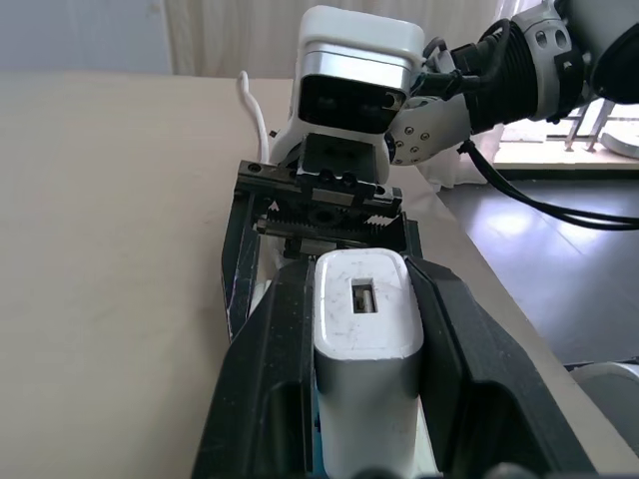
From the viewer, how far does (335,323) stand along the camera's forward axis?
0.261ft

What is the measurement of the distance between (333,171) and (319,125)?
0.021 metres

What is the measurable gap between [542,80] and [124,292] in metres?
0.253

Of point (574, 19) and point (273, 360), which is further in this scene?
point (574, 19)

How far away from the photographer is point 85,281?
0.650 ft

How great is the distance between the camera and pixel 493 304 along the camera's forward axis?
199 millimetres

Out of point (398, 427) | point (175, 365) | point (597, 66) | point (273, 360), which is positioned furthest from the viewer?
point (597, 66)

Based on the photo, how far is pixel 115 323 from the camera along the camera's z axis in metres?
0.177

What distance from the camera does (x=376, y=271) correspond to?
3.67 inches

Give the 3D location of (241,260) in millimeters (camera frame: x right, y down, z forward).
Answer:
(-32, 8, 161)

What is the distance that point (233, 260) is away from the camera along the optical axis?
0.163 metres

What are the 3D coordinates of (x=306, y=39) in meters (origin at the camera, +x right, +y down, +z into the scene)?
(-0.005, -0.072, 0.138)

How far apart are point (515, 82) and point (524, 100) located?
0.012 metres

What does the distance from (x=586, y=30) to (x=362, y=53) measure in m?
0.154

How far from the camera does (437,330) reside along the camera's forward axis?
0.231ft

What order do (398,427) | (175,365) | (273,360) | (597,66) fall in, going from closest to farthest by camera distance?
(273,360)
(398,427)
(175,365)
(597,66)

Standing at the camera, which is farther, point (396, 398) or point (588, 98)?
point (588, 98)

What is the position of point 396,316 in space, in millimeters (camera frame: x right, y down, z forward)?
(16, 15, 81)

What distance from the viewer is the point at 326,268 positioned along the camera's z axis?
0.095 metres

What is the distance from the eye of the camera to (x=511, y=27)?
228 millimetres

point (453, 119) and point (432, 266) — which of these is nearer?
point (432, 266)
